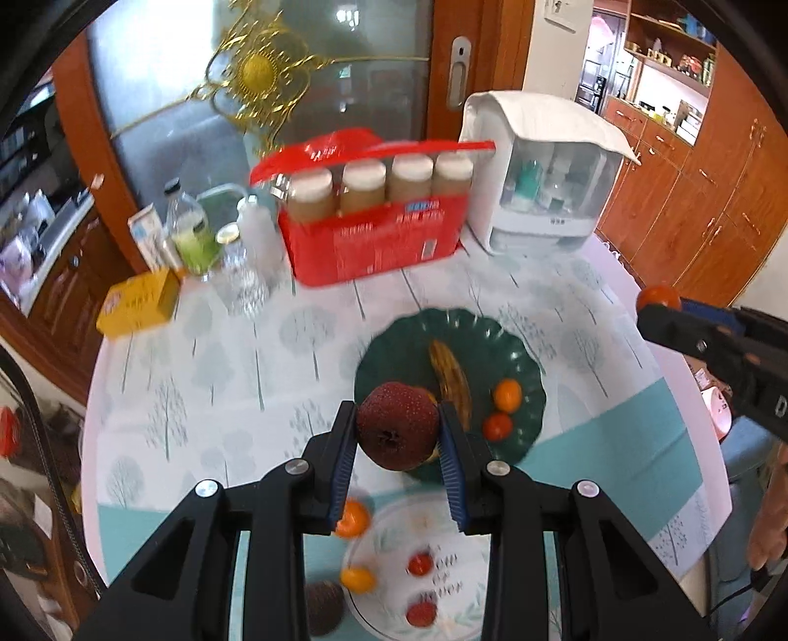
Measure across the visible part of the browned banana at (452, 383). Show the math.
Physical span ≈ 3.6 cm
Edge pixels: (438, 388), (467, 380)
Apparent span = √((467 − 438)² + (388 − 380)²) = 30 px
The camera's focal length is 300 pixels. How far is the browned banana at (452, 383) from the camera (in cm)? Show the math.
Distance = focal length × physical span / apparent span = 300 × 3.6 / 30 = 36.0 cm
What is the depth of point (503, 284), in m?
0.492
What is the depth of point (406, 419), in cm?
10.3
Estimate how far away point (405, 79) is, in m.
0.410
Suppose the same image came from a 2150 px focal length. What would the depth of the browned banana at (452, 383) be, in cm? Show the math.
Distance = focal length × physical span / apparent span = 2150 × 3.6 / 30 = 258.0 cm
